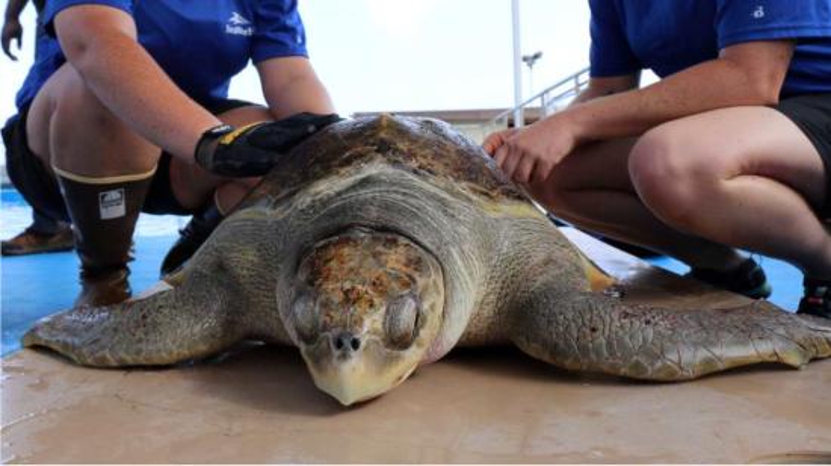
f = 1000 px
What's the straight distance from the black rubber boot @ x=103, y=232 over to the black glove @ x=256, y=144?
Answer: 0.48 m.
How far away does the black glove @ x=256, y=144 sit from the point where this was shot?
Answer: 1.41 m.
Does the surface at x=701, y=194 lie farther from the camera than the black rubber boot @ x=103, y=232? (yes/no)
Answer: No.
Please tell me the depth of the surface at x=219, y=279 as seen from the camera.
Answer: 1.35 m.
